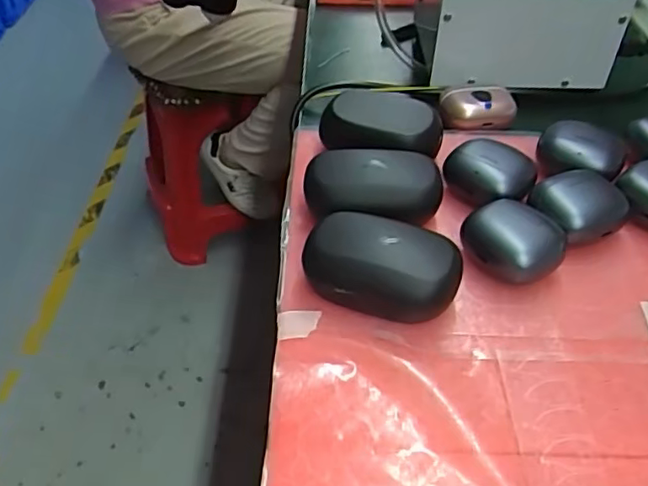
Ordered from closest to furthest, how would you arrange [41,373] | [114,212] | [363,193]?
[363,193] → [41,373] → [114,212]

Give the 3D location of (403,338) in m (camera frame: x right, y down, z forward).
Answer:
(0.043, 0.052, 0.325)

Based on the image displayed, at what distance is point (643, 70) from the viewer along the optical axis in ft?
1.682

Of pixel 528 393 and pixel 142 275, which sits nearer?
pixel 528 393

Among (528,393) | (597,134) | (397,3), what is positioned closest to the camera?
(528,393)

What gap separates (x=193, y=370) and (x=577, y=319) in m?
0.918

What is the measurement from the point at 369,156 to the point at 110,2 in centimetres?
83.2

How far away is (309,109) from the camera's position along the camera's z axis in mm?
507

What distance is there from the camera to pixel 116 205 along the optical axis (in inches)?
58.54

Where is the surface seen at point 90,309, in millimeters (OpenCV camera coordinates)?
(-495, 142, 1272)

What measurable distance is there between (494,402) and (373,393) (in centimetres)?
6.0

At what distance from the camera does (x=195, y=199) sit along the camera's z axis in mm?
1300

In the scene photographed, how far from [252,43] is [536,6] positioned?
0.589 meters

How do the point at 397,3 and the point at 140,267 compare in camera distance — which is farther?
the point at 140,267

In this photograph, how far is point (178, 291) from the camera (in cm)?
128.6

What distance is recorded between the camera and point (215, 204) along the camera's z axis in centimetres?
129.8

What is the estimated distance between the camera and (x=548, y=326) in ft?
1.086

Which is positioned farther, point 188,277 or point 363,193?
point 188,277

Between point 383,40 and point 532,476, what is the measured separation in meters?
0.438

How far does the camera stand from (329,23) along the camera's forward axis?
0.620 metres

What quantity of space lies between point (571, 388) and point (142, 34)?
955mm

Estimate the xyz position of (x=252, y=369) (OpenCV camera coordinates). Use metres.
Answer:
(-0.133, 0.237, 1.122)

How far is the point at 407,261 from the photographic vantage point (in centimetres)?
32.1
